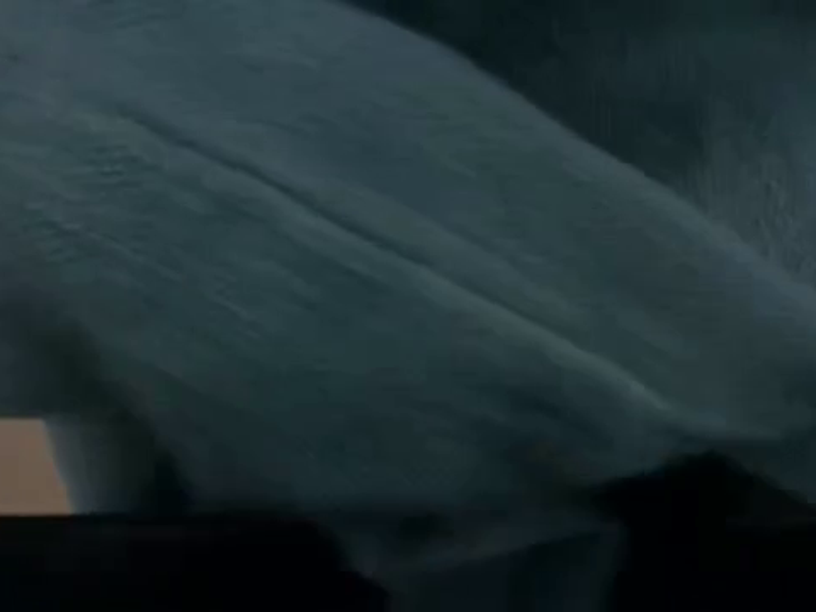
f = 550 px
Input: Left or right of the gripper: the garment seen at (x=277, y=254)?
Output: From what I can see, left.
